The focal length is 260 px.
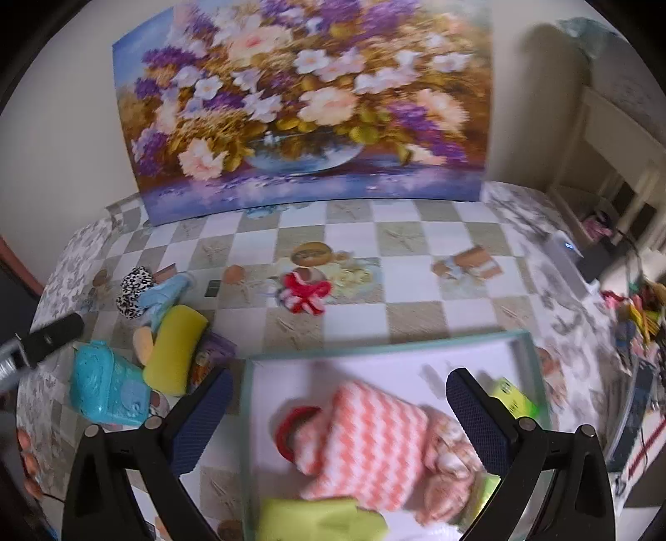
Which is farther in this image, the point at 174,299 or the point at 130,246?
the point at 130,246

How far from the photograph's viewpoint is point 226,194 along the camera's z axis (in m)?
0.357

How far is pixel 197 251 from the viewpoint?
0.339m

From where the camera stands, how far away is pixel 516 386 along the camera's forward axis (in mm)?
213

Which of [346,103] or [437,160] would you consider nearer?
[346,103]

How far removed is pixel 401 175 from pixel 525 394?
1.087ft

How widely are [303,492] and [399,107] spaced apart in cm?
43.7

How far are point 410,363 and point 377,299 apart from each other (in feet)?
0.266

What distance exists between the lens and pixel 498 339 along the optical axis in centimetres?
22.7

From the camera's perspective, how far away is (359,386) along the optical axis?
0.595 ft

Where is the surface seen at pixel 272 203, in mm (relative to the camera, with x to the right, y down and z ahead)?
(-100, -139, 371)

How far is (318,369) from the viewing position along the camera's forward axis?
241mm

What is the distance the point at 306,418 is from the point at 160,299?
197 millimetres

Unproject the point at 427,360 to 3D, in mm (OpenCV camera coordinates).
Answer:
(90, 67, 239)

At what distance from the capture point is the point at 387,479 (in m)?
0.164

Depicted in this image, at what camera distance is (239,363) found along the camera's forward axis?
9.91 inches

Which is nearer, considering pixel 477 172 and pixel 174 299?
pixel 174 299

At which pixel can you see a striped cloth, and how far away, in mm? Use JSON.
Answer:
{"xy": [366, 441], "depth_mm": 161}

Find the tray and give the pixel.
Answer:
(375, 343)
